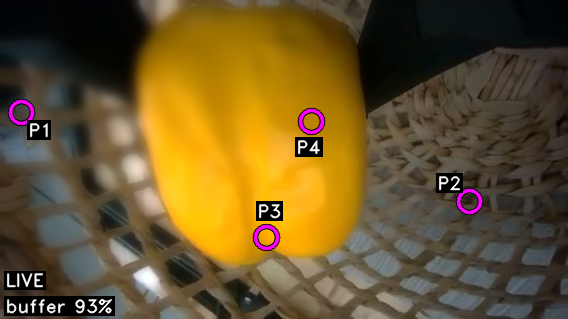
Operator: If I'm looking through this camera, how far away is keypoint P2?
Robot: Its depth is about 7.8in.
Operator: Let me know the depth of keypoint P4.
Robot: Somewhere near 2.8in.
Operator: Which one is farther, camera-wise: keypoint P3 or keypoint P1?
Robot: Keypoint P1 is deeper.
